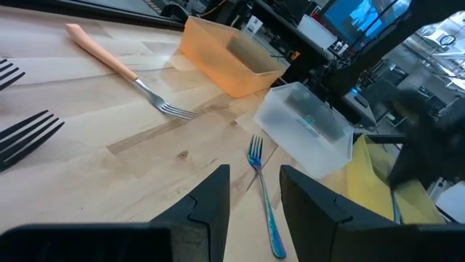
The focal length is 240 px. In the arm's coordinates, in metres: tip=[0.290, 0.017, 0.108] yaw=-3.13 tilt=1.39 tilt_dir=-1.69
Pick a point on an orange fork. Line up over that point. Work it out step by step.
Orange fork: pixel (120, 65)
Where the gripper would land: below the image
Gap right in the image: about -0.121 m
Gap up in the image: about 0.225 m
Image right, in the arm's axes = (cos(yaw), sin(yaw)) = (cos(-3.13), sin(-3.13)) = (-1.000, -0.012)
Image up, in the arm's axes = (-sin(yaw), cos(yaw)) = (0.012, -1.000)
Move = gap right * image right + gap up * image up = -0.121 * (-1.000, -0.012) + 0.225 * (0.012, -1.000) = (0.124, -0.224) m
Target = tip + move = (0.290, 0.017) + (0.124, -0.224) = (0.414, -0.207) m
Distance to move = sqrt(0.124^2 + (-0.224)^2) = 0.256 m
Lined up before the move (within 0.02 m)? 0.256 >= 0.02, so no
